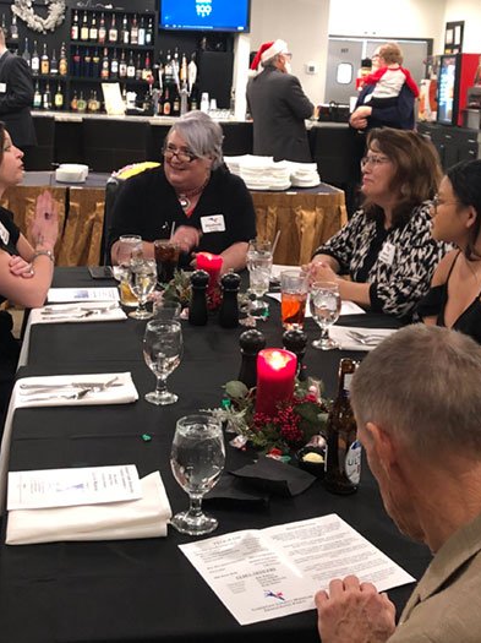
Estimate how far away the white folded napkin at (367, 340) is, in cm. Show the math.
Edge pixels: (332, 326), (398, 330)
Real size: about 20.2 cm
Size in pixels = sqrt((398 - 332)^2 + (330 - 326)^2) = 66 px
Focal length: about 880 px
Depth = focal length * real size / size in pixels = 880 * 20.2 / 66 = 269.3 cm
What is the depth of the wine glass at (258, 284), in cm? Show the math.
Edge pixels: (260, 242), (252, 327)
Real size: about 30.1 cm
Size in pixels = sqrt((260 - 252)^2 + (327 - 242)^2) = 85 px
Depth = focal length * real size / size in pixels = 880 * 30.1 / 85 = 311.6 cm
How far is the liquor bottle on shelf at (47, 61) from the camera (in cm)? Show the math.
Edge pixels: (46, 44), (42, 74)
Real size: about 33.3 cm
Size in pixels = sqrt((46 - 42)^2 + (74 - 44)^2) = 30 px
Depth = focal length * real size / size in pixels = 880 * 33.3 / 30 = 976.8 cm
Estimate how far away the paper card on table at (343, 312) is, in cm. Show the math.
Edge pixels: (277, 302), (363, 309)
Real size: about 30.4 cm
Size in pixels = sqrt((363 - 277)^2 + (309 - 302)^2) = 86 px
Depth = focal length * real size / size in pixels = 880 * 30.4 / 86 = 311.1 cm
